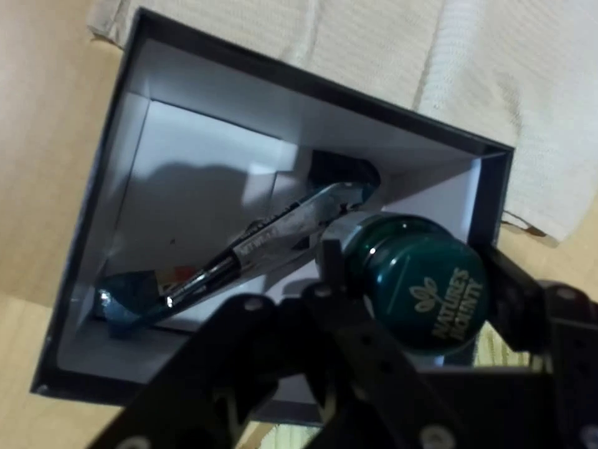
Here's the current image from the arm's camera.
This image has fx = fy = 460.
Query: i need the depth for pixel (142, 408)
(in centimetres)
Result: about 8.5 centimetres
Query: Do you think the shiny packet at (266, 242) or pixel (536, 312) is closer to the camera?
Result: pixel (536, 312)
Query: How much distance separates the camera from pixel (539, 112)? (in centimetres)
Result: about 30.8 centimetres
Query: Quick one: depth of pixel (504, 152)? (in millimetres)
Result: about 185 millimetres
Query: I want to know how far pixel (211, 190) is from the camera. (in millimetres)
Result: about 253 millimetres
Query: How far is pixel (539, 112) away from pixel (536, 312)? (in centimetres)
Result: about 24.1 centimetres
